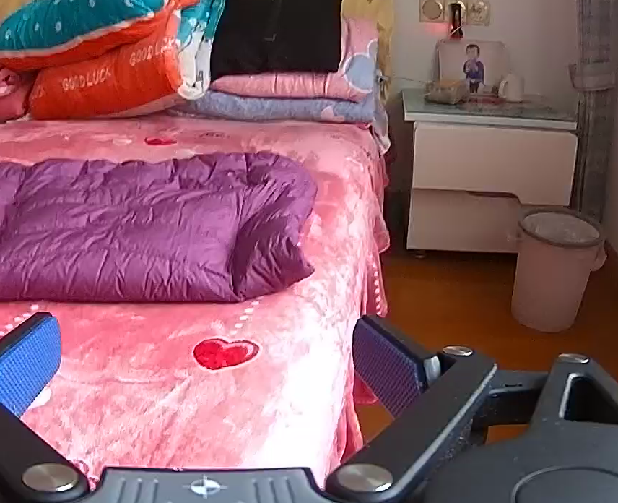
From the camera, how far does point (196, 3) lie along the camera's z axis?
126.7cm

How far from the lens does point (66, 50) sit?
3.916ft

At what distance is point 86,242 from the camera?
0.53 metres

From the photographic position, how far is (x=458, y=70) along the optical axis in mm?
1526

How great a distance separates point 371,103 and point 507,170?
1.325ft

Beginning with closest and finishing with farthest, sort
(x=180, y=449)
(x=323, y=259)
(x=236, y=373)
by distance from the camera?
1. (x=180, y=449)
2. (x=236, y=373)
3. (x=323, y=259)

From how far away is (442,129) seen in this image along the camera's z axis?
127.8 centimetres

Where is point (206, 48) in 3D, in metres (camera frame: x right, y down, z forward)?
(-0.255, -0.516, 1.261)

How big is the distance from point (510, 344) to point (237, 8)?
43.23 inches

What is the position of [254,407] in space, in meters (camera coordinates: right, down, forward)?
(-0.044, 0.135, 0.443)

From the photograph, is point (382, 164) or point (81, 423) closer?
point (81, 423)

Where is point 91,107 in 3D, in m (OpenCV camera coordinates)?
(-0.569, -0.378, 1.273)

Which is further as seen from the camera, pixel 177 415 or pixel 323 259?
pixel 323 259

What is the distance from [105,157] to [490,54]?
1173 millimetres

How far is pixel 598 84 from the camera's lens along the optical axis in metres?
1.29

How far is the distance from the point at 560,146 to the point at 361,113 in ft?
1.79

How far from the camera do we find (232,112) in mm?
1265

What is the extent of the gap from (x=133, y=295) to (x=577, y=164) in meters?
1.37

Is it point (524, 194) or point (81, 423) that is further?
point (524, 194)

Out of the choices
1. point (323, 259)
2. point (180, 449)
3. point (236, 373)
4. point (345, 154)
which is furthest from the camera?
point (345, 154)

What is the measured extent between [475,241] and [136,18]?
41.74 inches

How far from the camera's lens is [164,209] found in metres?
0.60

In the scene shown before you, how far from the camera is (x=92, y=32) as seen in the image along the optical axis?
1.16 meters
